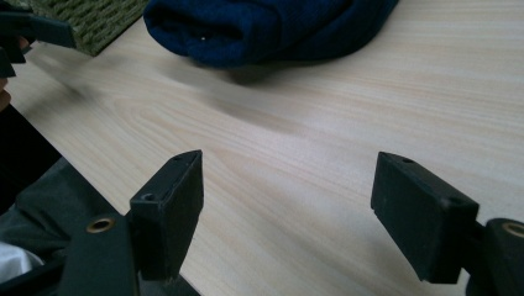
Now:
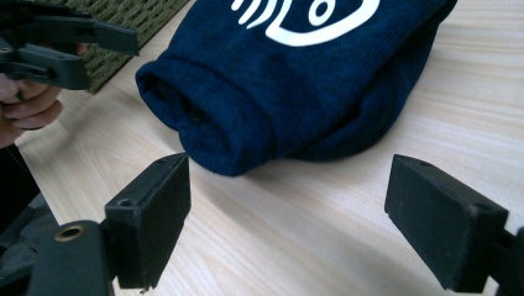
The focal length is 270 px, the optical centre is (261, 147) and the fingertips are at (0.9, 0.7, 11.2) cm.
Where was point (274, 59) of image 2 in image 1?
out of view
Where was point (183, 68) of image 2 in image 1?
out of view
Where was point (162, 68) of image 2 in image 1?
out of view
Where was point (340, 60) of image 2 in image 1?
out of view
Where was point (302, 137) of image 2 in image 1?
[304, 22]
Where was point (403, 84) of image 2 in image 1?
out of view
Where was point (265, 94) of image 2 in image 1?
out of view
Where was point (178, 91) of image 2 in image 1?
[186, 16]
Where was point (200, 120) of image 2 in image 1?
[207, 38]
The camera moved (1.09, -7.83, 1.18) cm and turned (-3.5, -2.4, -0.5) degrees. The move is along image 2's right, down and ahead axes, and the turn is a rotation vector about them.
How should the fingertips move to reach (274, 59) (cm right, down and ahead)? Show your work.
In image 1: out of view, so can't triangulate
Depth ≈ 17.1 cm
Right of the camera = (x - centre x) · depth / focal length = (274 - 261) · 17.1 / 270 = 0.8 cm
Down from the camera = (y - centre y) · depth / focal length = (59 - 147) · 17.1 / 270 = -5.6 cm
From the fingertips = (right, down, depth) - fingertips = (0.8, -5.6, 17.1) - (0.9, 0.7, 11.2) = (-0.1, -6.3, 5.9) cm
Between the fingers? no
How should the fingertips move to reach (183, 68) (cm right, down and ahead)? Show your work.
In image 1: out of view, so can't triangulate
Depth ≈ 19.9 cm
Right of the camera = (x - centre x) · depth / focal length = (183 - 261) · 19.9 / 270 = -5.7 cm
Down from the camera = (y - centre y) · depth / focal length = (68 - 147) · 19.9 / 270 = -5.8 cm
From the fingertips = (right, down, depth) - fingertips = (-5.7, -5.8, 19.9) - (0.9, 0.7, 11.2) = (-6.6, -6.5, 8.7) cm
Between the fingers? no
